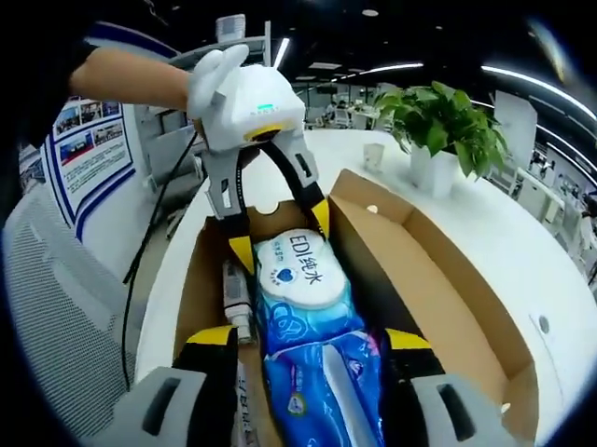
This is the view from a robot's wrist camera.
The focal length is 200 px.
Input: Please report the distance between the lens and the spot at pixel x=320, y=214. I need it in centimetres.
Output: 20.7 cm.
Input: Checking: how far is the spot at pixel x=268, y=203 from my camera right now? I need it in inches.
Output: 16.2 in.
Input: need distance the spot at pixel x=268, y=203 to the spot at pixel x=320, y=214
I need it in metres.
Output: 0.234 m.
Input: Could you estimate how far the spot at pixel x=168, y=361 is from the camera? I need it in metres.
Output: 0.148 m.
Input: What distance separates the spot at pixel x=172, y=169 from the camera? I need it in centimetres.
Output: 150.0 cm.
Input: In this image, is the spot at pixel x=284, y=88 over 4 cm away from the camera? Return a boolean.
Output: True
